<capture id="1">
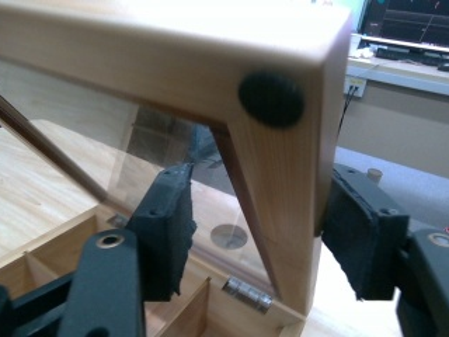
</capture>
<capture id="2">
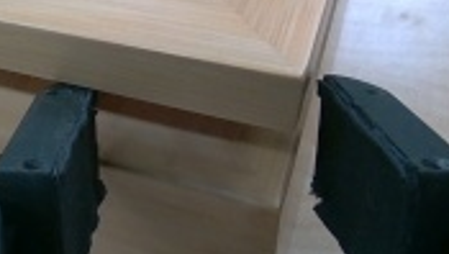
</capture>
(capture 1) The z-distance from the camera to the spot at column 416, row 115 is 128.9 cm.
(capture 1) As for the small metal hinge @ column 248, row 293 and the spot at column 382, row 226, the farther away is the small metal hinge @ column 248, row 293.
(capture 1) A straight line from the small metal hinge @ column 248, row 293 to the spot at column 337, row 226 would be 17.1 cm long.
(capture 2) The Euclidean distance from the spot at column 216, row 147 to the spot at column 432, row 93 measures 15.0 cm.
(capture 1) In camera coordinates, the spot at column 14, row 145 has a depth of 57.5 cm.
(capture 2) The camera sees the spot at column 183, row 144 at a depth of 9.6 cm.
